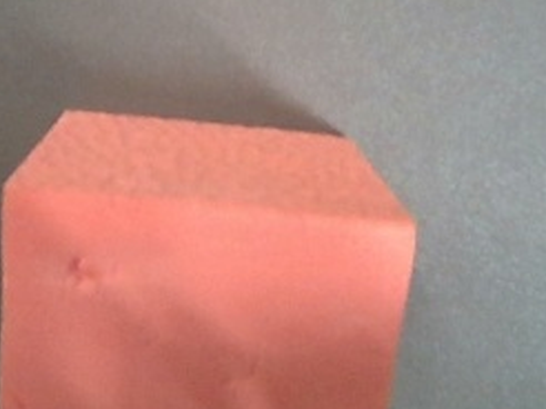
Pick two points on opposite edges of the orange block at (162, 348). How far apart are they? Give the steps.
Real size ≈ 5.6 cm
Edge pixels: (3, 332), (391, 372)
Apparent size = sqrt((391 - 3)^2 + (372 - 332)^2) = 390 px
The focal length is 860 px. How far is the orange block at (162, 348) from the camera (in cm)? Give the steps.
Depth = focal length * real size / apparent size = 860 * 5.6 / 390 = 12.3 cm
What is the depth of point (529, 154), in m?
0.18
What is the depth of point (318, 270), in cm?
12.1
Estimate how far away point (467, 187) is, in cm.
17.9
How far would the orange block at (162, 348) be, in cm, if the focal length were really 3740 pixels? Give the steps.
Depth = focal length * real size / apparent size = 3740 * 5.6 / 390 = 53.7 cm
